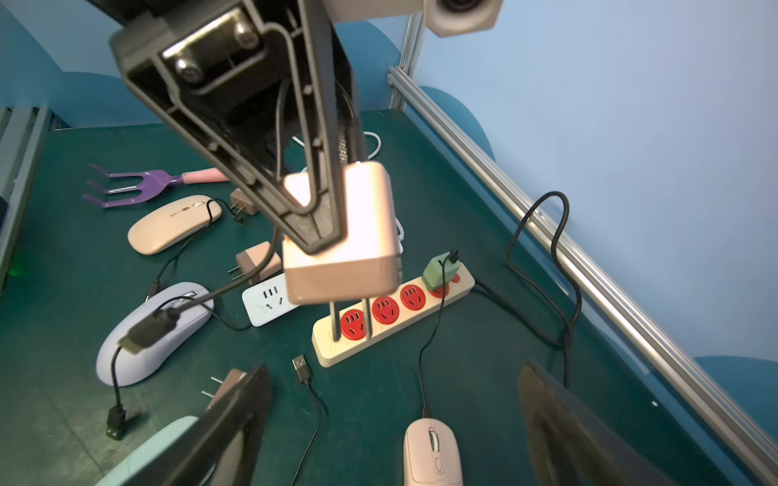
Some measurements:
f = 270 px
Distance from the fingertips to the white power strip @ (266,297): 0.295 m.
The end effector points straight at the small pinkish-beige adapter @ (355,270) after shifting 0.018 m to the left and 0.030 m up.
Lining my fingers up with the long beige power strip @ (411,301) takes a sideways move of 0.025 m to the right.
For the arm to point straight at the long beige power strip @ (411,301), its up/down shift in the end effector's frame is 0.168 m down.
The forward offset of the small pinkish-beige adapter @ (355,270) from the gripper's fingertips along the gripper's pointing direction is 0.022 m.
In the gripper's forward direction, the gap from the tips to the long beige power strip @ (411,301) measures 0.239 m.
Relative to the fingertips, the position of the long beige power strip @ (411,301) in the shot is higher.
